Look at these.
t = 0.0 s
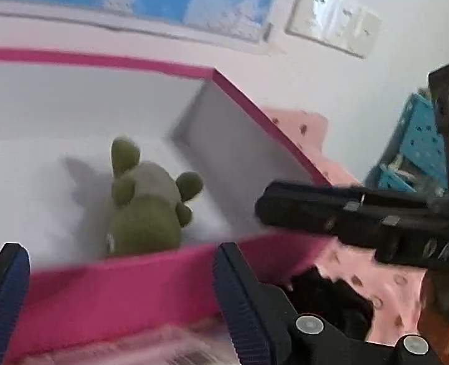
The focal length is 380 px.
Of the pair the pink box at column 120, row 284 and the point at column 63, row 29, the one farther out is the point at column 63, row 29.
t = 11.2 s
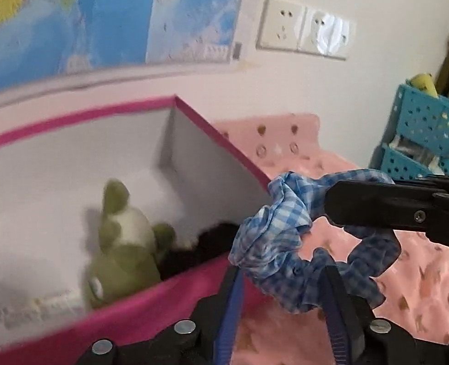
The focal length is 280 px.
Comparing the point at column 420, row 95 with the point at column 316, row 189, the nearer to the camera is the point at column 316, row 189.
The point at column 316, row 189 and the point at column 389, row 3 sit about 660 mm from each other.
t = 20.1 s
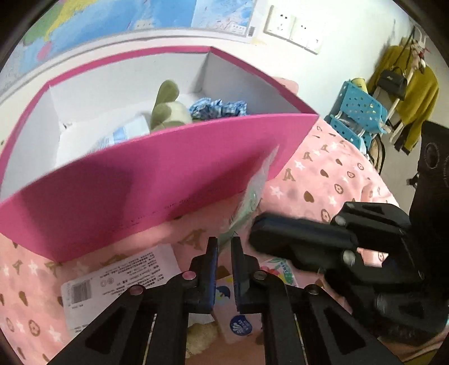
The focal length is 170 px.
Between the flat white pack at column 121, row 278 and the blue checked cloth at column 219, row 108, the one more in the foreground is the flat white pack.
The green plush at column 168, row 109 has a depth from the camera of 161 mm.
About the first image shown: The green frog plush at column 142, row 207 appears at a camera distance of 287 mm.
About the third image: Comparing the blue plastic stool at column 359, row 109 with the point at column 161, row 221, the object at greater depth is the blue plastic stool at column 359, row 109.
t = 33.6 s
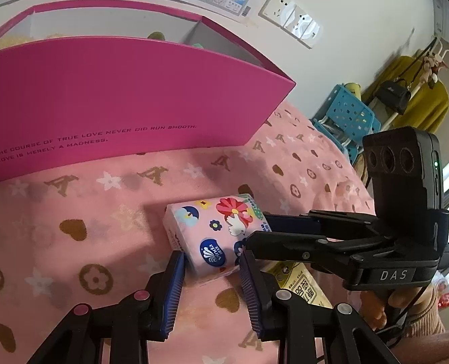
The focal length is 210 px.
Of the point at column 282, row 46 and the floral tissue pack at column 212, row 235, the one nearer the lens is the floral tissue pack at column 212, row 235.
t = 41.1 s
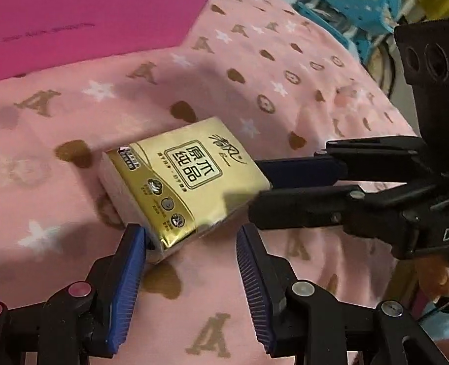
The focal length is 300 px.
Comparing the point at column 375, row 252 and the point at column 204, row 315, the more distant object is the point at column 375, row 252.
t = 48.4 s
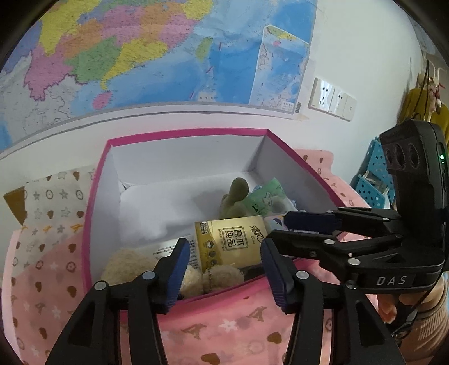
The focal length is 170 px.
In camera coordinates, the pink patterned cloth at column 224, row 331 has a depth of 156 mm.
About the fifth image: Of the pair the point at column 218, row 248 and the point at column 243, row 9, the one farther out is the point at column 243, row 9.
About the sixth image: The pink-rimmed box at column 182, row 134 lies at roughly 258 mm from the camera.
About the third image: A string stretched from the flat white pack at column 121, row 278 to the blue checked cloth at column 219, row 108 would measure 201 mm.
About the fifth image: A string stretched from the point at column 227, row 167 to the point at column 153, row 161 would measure 37 mm.
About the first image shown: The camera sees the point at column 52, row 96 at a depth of 341 mm.
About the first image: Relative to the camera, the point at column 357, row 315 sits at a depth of 284 mm.
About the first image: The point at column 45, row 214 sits 301 mm from the camera.
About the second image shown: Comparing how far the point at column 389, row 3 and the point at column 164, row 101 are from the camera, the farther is the point at column 389, row 3.
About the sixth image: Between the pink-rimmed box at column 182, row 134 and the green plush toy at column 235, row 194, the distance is 131 mm.
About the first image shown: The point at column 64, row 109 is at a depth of 359 mm.
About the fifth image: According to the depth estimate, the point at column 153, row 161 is 132 mm from the camera.
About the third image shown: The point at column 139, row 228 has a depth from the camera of 138 mm.
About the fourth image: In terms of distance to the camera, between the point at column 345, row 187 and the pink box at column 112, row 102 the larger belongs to the point at column 345, row 187.
